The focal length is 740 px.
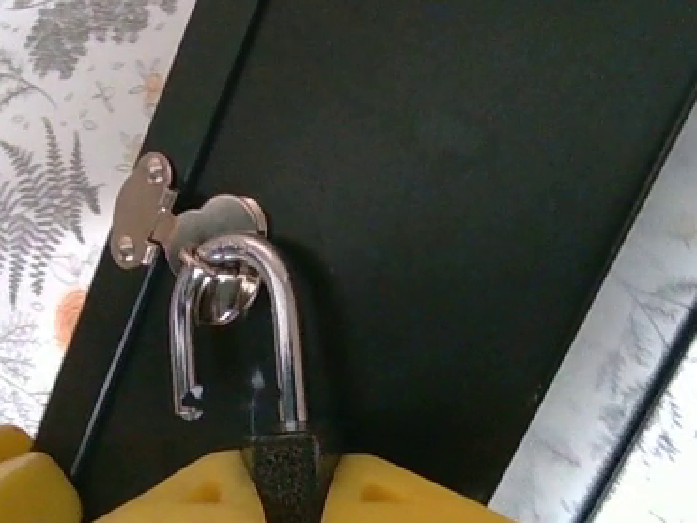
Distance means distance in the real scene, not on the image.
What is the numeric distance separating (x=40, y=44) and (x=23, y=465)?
0.330 m

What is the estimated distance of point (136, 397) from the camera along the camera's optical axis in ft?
0.457

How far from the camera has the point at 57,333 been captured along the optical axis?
39.4 cm

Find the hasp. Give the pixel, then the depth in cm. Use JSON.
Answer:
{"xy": [153, 215], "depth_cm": 13.6}

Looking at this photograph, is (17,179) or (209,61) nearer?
(209,61)

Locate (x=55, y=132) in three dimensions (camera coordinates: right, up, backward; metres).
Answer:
(-0.164, 0.072, -0.394)

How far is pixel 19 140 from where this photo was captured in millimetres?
407

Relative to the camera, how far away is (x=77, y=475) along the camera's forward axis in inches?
5.71

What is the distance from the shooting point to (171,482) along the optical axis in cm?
8.3

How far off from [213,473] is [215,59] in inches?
3.08

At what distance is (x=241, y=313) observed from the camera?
0.420ft

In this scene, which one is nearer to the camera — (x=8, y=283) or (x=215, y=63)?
(x=215, y=63)

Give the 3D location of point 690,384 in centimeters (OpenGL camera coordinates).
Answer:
(11.4, -4.1, -26.0)

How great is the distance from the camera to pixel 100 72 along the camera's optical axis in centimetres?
37.8

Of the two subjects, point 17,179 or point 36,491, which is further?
point 17,179

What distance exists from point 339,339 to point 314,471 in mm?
41

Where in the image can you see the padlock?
[288, 345]

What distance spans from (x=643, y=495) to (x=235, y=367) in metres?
0.194

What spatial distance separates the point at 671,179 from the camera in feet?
0.856
